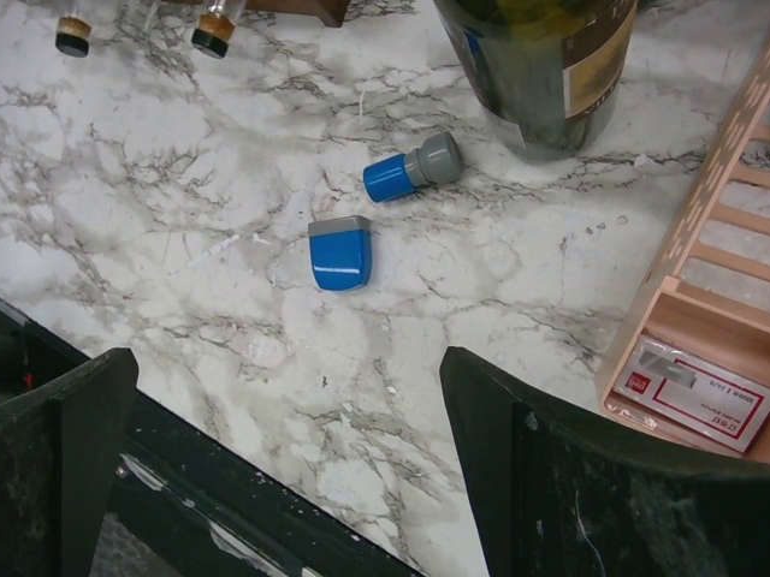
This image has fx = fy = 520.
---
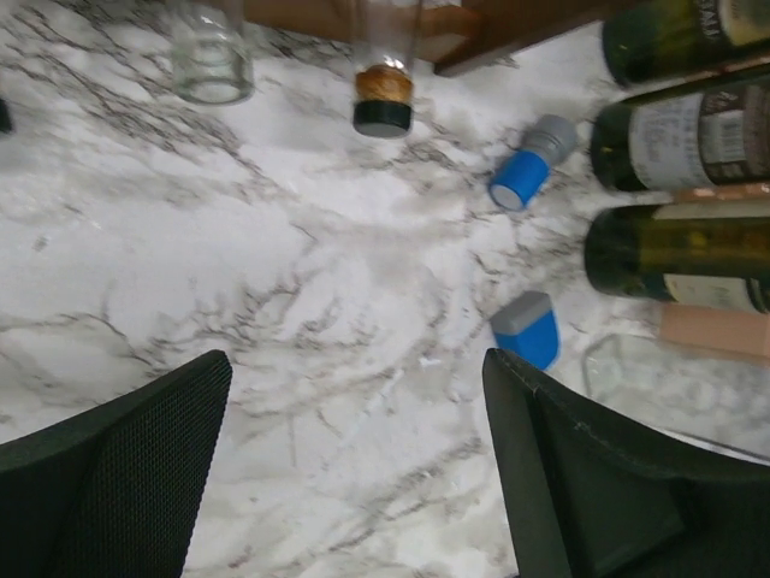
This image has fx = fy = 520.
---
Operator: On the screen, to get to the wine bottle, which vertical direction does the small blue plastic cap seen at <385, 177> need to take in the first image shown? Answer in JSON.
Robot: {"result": "up"}
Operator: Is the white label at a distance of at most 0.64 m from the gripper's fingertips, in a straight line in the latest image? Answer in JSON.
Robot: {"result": true}
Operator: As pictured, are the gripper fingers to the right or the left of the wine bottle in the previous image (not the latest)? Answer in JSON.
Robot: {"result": "left"}
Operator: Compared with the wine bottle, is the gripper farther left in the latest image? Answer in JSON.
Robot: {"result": true}
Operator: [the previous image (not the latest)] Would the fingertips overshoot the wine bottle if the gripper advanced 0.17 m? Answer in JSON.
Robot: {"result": true}
